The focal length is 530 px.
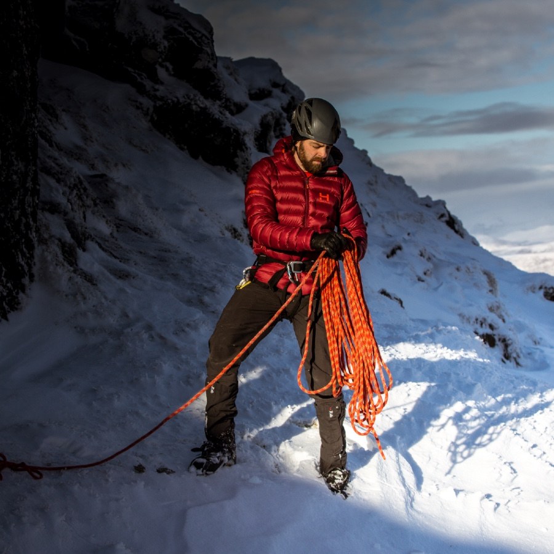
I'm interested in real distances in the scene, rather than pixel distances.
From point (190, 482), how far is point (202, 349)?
2.77 meters

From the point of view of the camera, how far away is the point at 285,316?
375 cm

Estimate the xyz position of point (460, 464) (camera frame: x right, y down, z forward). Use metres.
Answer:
(1.56, 1.60, 4.55)

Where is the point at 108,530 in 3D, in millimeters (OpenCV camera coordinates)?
(-913, 1369, 2889)

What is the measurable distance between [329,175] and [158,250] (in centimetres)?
609

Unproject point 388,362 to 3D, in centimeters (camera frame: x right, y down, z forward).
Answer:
(151, 116, 724)

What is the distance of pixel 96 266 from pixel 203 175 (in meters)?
8.39

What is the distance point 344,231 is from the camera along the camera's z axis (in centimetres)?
368

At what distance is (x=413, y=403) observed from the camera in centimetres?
557

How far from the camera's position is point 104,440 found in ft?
12.5

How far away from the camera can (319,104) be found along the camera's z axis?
354 centimetres

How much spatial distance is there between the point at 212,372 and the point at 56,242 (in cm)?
382

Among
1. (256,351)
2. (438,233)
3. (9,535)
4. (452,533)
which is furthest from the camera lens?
(438,233)

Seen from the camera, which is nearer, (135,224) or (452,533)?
(452,533)

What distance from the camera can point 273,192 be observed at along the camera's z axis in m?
3.62

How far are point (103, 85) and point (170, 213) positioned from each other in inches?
246

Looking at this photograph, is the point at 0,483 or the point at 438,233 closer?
the point at 0,483

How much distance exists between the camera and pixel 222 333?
12.0ft

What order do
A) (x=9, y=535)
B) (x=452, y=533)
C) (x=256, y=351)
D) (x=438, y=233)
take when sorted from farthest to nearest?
(x=438, y=233) → (x=256, y=351) → (x=452, y=533) → (x=9, y=535)

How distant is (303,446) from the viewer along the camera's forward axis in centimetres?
423

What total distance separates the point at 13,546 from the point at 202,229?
9598mm

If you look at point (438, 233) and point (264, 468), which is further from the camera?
point (438, 233)

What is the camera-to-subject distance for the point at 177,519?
3070mm
